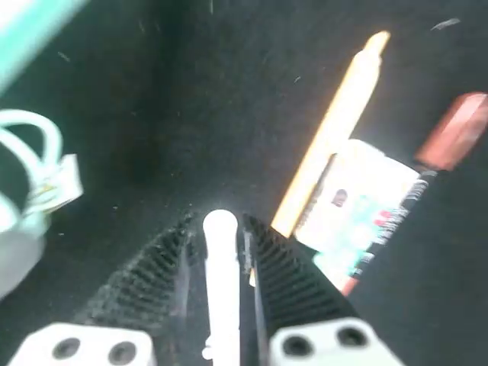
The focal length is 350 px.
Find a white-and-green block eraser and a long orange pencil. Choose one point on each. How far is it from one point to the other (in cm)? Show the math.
White-and-green block eraser: at (354, 207), depth ≈ 20.5 cm
Long orange pencil: at (335, 130), depth ≈ 19.7 cm
Offset across the image ≈ 4.7 cm
Depth offset = 20.5 - 19.7 = 0.8 cm
Distance = √(offset across the image² + depth offset²) = √(4.7² + 0.8²) = 4.8 cm
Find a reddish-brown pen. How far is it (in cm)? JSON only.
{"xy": [454, 126], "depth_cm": 20.2}
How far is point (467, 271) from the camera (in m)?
0.222
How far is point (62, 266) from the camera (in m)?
0.202
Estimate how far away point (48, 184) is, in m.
0.193
